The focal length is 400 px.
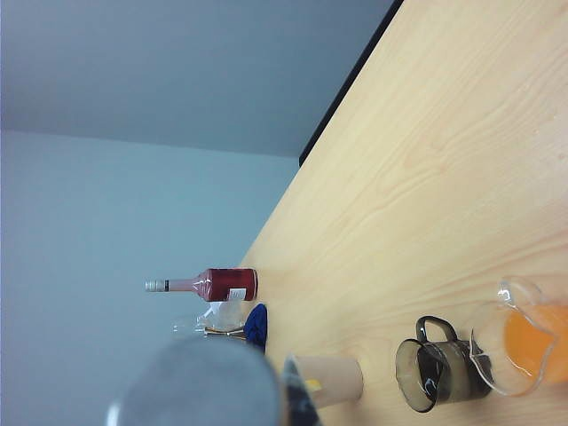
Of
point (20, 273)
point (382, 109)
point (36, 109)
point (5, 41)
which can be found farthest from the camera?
point (36, 109)

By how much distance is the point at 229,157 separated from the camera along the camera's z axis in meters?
2.527

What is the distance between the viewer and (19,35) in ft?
5.480

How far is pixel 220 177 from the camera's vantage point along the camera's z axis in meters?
2.434

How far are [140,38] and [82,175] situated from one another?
838mm

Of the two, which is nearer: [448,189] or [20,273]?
[448,189]

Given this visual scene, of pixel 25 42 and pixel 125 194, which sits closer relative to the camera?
pixel 25 42

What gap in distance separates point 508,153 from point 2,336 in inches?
80.88

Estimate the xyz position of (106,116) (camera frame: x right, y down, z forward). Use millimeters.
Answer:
(-969, -506, 2159)

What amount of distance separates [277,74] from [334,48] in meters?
0.302

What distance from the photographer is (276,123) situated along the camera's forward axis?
2.357 metres

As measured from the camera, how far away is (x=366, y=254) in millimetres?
554

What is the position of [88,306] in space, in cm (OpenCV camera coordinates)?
(-92.7, 43.8, 187.4)

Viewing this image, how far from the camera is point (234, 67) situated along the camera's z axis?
1949mm

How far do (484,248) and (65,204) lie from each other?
7.077 ft

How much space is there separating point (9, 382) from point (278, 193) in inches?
63.18

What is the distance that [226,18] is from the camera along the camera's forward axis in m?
1.706

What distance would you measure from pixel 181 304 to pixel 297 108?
3.991ft

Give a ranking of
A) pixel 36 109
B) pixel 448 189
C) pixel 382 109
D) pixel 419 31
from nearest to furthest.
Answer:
1. pixel 448 189
2. pixel 419 31
3. pixel 382 109
4. pixel 36 109

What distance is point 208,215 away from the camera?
228.6cm

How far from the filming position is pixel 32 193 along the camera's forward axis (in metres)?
2.050

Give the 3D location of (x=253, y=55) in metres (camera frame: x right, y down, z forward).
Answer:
(-0.167, -0.731, 1.894)

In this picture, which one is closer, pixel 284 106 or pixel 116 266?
pixel 116 266
